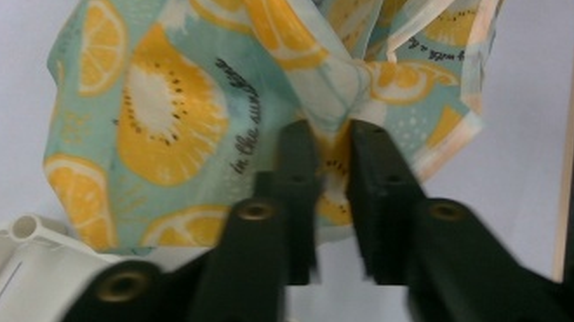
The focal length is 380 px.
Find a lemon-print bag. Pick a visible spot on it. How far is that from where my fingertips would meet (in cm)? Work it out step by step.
Where the fingertips would meet: at (326, 154), depth ≈ 11.4 cm
Lemon-print bag: at (207, 53), depth ≈ 12.1 cm
Forward = object depth − fingertip depth = 12.1 − 11.4 = 0.7 cm
Right of the fingertips ≈ -3.7 cm
Down from the fingertips ≈ -3.2 cm
Straight-line distance = √(forward² + right² + down²) = √(0.7² + (-3.7)² + (-3.2)²) = 4.9 cm
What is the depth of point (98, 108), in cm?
13.6
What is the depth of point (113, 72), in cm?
13.4
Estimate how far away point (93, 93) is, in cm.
13.5
